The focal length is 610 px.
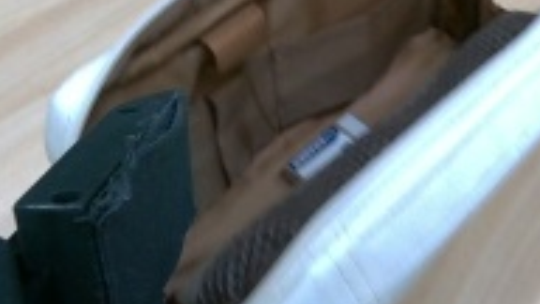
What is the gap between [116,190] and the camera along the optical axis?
8.0 cm

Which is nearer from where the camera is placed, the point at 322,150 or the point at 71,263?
the point at 71,263

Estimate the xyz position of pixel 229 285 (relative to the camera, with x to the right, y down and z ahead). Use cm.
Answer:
(-1.1, 3.9, 18.3)

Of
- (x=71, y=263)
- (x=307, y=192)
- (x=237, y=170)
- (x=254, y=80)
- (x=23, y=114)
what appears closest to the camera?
(x=71, y=263)

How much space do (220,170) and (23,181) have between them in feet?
0.30

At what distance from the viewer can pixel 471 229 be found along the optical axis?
26.8cm

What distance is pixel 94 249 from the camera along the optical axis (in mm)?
75

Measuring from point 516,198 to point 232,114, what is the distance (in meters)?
0.14

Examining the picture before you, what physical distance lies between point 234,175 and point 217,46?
72 mm

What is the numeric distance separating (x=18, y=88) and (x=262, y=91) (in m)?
0.13

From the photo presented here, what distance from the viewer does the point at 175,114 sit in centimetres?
10.2

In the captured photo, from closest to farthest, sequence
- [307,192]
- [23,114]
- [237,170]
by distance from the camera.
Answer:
[307,192]
[237,170]
[23,114]

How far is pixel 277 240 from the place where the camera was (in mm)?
190

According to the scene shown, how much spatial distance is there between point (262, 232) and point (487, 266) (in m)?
0.12

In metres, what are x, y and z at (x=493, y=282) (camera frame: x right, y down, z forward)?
(0.096, 0.056, 0.254)

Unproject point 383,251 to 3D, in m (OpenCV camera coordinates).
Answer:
(0.032, 0.028, 0.169)

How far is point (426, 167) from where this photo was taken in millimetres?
180

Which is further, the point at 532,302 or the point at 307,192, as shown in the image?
the point at 532,302

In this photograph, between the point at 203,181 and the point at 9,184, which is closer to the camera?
the point at 203,181

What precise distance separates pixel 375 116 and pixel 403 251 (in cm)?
13.3

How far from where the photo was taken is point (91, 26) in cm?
33.4

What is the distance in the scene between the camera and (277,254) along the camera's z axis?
0.18 metres

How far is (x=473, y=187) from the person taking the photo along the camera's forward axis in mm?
186
